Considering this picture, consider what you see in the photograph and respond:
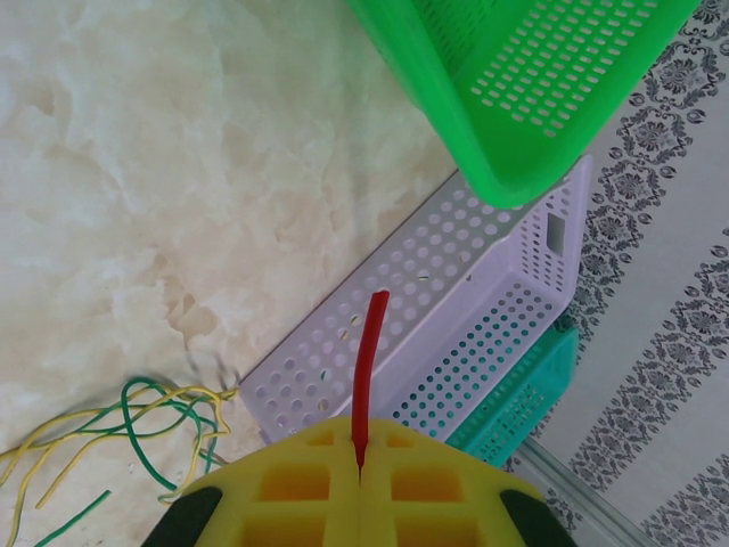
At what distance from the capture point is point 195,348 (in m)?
0.300

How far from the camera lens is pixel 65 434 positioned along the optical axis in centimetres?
26.7

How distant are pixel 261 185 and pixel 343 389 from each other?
0.146 meters

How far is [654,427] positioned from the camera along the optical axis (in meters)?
0.630

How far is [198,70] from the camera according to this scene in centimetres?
20.8

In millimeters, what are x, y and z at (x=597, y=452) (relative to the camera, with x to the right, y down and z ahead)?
(407, 297, 750)

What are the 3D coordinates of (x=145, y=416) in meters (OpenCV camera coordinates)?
(-0.144, 0.095, 0.304)

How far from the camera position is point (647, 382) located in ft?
1.983

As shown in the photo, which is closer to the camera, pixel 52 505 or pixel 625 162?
pixel 52 505

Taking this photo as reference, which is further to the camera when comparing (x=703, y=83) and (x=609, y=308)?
(x=609, y=308)

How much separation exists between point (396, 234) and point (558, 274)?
0.240 metres

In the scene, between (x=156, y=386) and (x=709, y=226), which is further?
(x=709, y=226)

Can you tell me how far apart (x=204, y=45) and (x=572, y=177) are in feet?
0.972

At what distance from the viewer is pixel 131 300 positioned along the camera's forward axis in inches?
9.83

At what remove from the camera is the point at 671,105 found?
428 millimetres

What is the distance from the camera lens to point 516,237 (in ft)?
1.659

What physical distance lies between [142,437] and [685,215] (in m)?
0.548

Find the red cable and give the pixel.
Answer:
[367, 365]
